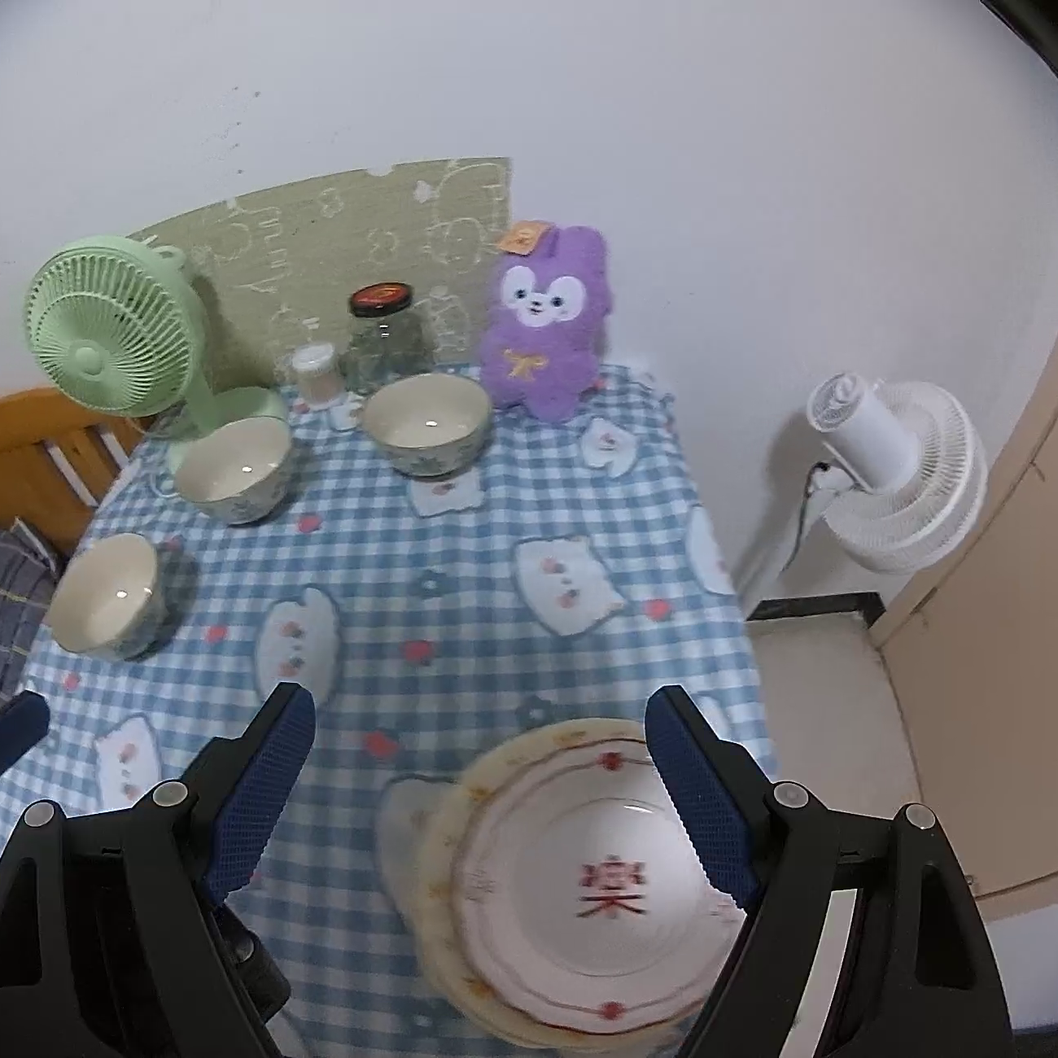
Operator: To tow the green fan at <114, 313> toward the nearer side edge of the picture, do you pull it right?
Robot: no
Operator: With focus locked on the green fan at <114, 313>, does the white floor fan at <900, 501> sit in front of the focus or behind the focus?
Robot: behind the focus
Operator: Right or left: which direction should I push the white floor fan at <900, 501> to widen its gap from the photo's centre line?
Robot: right
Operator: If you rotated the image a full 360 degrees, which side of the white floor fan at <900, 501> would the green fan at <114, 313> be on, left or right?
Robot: left
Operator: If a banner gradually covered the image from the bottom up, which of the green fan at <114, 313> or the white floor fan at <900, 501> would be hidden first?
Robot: the white floor fan
